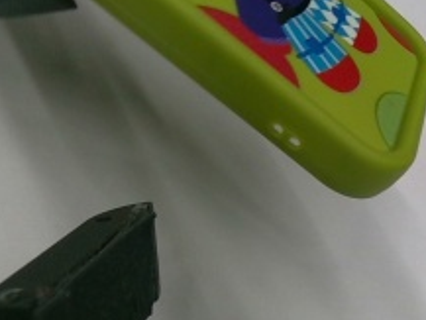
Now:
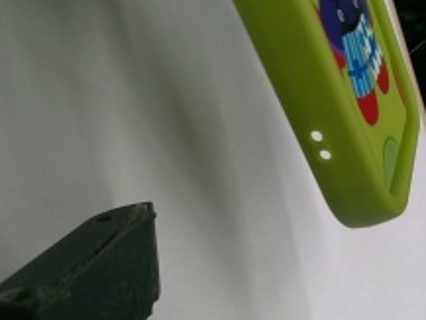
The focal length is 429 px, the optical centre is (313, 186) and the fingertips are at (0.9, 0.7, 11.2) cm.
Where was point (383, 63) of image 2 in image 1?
[363, 24]
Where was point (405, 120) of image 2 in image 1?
[415, 67]
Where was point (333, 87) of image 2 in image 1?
[267, 82]
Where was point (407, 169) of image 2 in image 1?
[416, 117]
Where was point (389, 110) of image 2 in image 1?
[382, 67]
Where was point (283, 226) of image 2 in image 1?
[356, 206]
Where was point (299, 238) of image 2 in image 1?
[378, 213]
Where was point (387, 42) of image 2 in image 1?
out of view
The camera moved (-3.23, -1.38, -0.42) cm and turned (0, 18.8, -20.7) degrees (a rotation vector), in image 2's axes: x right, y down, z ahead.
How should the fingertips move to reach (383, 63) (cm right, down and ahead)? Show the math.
Match in image 1: (363, 24)
Lens distortion: small
Without the rotation = (363, 24) rotated by (0, -18.8, 20.7) degrees = (278, 28)
Shift in x = 278 − 383 = -105 px
Pixels from centre = 278 − 313 = -35 px
Depth = (focal length × move right − pixels from centre × move ahead) / shift = (429 × (-3.23) − (-35) × (-0.42)) / (-105) = (-1385.67 − 14.7) / (-105) = -1400.37 / (-105) = 13.3 cm
Right of the camera = (x − centre x) × depth / focal length = (383 − 313) × 13.3 / 429 = 2.2 cm
Down from the camera = (y − centre y) × depth / focal length = (63 − 186) × 13.3 / 429 = -3.8 cm
Offset = (right, down, depth) − fingertips = (2.2, -3.8, 13.3) − (0.9, 0.7, 11.2) = (1.3, -4.5, 2.1) cm
Between the fingers? no
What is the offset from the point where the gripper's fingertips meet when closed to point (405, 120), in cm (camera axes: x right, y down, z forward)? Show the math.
Match in image 1: (415, 67)
Lens distortion: small
Without the rotation = (415, 67) rotated by (0, -18.8, 20.7) degrees = (309, 89)
Shift in x = 309 − 405 = -96 px
Pixels from centre = 309 − 313 = -4 px
Depth = (focal length × move right − pixels from centre × move ahead) / shift = (429 × (-3.23) − (-4) × (-0.42)) / (-96) = (-1385.67 − 1.68) / (-96) = -1387.35 / (-96) = 14.5 cm
Right of the camera = (x − centre x) × depth / focal length = (405 − 313) × 14.5 / 429 = 3.1 cm
Down from the camera = (y − centre y) × depth / focal length = (120 − 186) × 14.5 / 429 = -2.2 cm
Offset = (right, down, depth) − fingertips = (3.1, -2.2, 14.5) − (0.9, 0.7, 11.2) = (2.2, -2.9, 3.3) cm
Between the fingers? no
